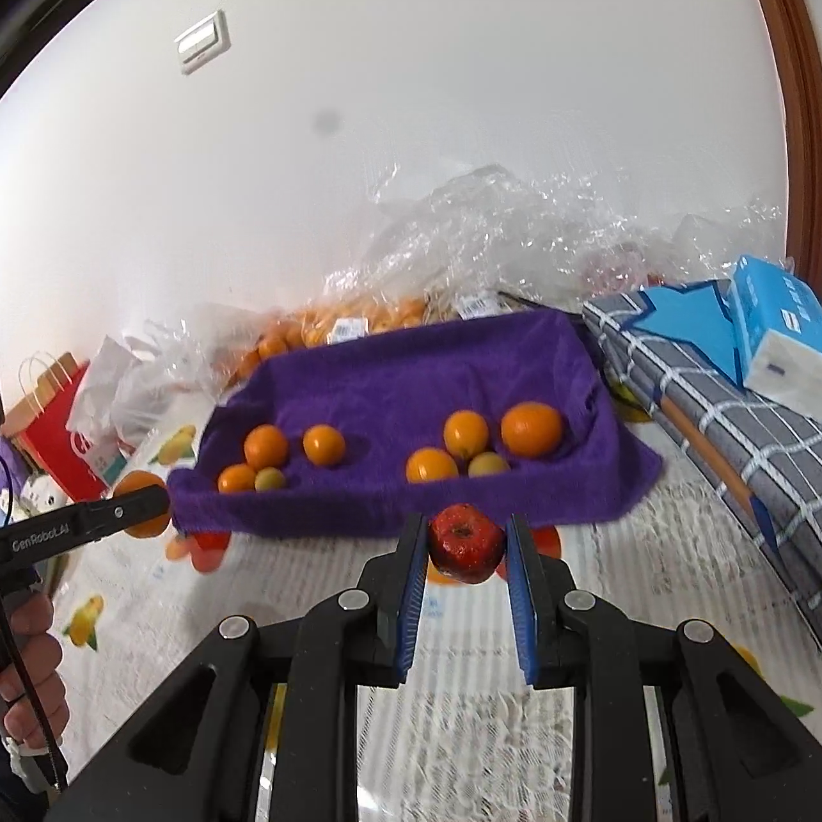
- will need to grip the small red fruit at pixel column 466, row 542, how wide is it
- 24 millimeters
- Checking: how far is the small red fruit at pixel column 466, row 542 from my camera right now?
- 107 millimeters
